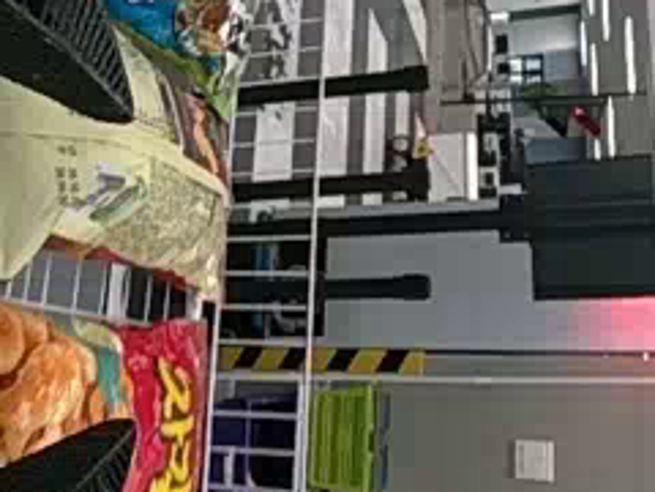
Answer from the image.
How far does the spot at (39, 321) lie from the point of view of this shot in metres? Digits only. 0.26
How far does the spot at (236, 353) lie from the point of view of this shot in metres? Digits only. 2.25
How far does the spot at (317, 468) lie from the point of view of this shot in metres? Digits only. 1.77
How far does the spot at (397, 476) lie from the point of view of this shot in metres? Digits only. 2.01
